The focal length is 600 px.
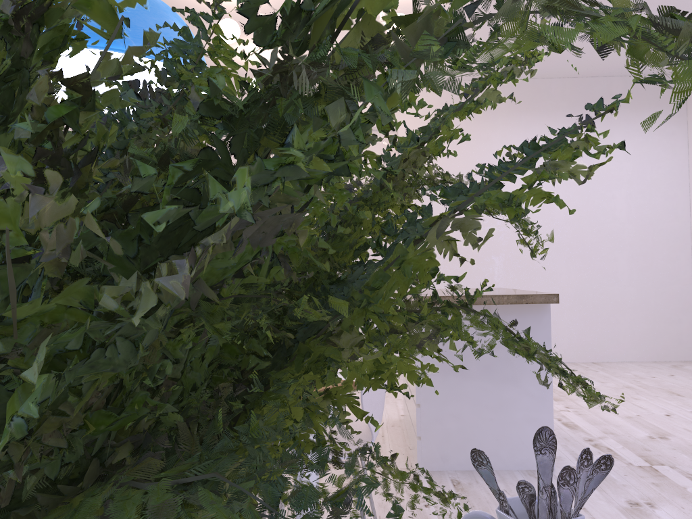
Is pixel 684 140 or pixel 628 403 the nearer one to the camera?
pixel 628 403

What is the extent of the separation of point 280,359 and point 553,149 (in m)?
0.12

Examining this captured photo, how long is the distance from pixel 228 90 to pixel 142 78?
5.26 feet

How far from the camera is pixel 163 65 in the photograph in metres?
0.25

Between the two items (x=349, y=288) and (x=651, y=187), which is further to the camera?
(x=651, y=187)

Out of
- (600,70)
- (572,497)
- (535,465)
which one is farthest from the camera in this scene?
(600,70)

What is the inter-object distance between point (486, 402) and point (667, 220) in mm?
4294

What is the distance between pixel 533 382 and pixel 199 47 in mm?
2860

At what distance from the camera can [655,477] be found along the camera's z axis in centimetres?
272

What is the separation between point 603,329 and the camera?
6107 millimetres

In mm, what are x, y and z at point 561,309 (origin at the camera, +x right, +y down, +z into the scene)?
(2207, 515, 6125)

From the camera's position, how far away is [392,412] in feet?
13.4

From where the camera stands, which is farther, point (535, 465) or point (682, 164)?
point (682, 164)

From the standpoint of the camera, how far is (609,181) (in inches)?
242

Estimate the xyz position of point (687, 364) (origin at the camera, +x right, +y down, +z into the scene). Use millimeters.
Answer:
(3339, 1027, 5857)

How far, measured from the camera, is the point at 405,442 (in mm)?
3366

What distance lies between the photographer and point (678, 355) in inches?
239

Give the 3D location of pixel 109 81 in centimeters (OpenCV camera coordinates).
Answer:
(-9, -7, 24)

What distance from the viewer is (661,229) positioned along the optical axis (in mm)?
6113

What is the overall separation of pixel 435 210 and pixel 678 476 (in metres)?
3.81

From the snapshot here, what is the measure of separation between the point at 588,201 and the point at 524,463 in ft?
13.1

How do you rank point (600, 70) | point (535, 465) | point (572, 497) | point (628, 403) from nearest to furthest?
point (572, 497) → point (535, 465) → point (628, 403) → point (600, 70)

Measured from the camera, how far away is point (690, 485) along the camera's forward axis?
2.61 metres
